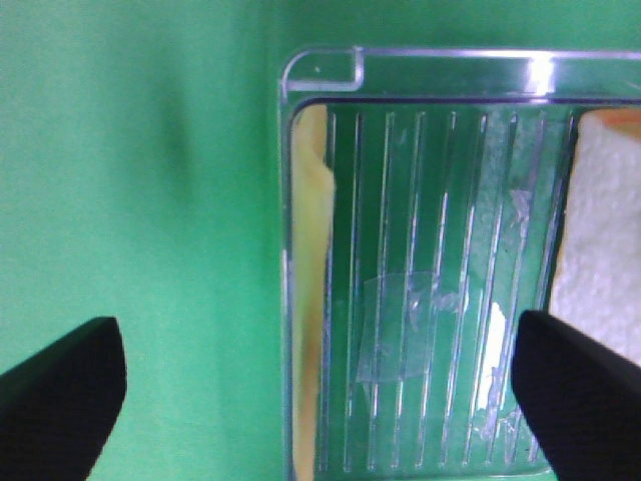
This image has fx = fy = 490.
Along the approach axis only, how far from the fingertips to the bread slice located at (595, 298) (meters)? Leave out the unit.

0.048

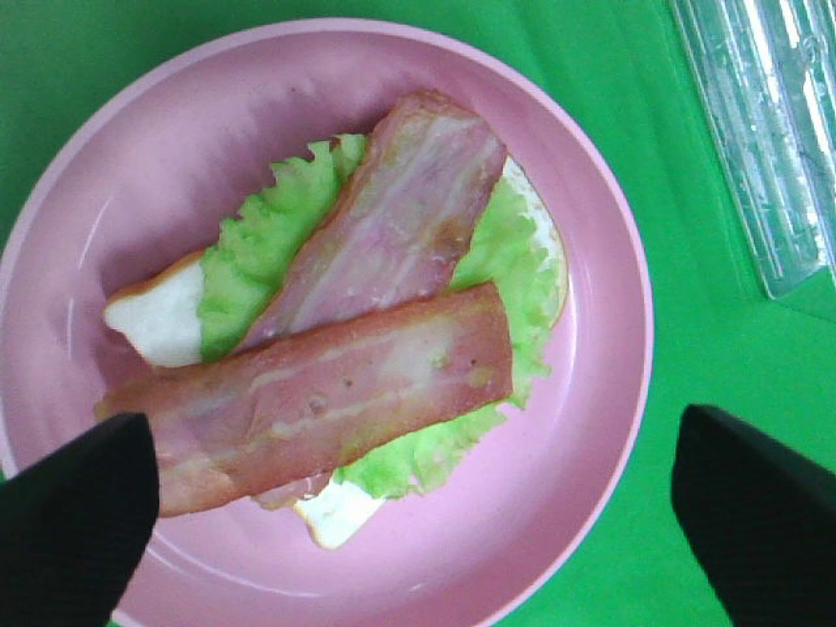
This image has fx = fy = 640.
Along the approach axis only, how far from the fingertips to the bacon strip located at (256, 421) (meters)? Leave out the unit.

0.065

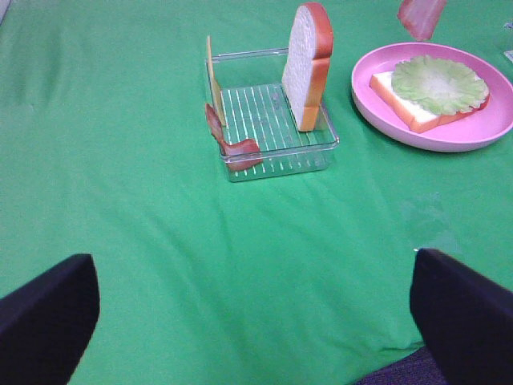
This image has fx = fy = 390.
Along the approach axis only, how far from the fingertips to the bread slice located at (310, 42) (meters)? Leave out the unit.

0.365

